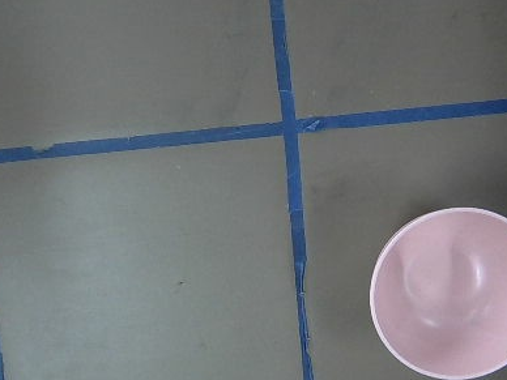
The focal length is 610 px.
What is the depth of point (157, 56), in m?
0.433
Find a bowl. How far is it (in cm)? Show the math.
Location: (459, 284)
Endpoints: (459, 208), (459, 379)
Apparent size = 379 - 208 = 171 px
True size: about 11.8 cm
Depth = focal length * true size / apparent size = 610 * 11.8 / 171 = 42.1 cm
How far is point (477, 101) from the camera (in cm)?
43.8
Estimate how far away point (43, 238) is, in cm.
45.8
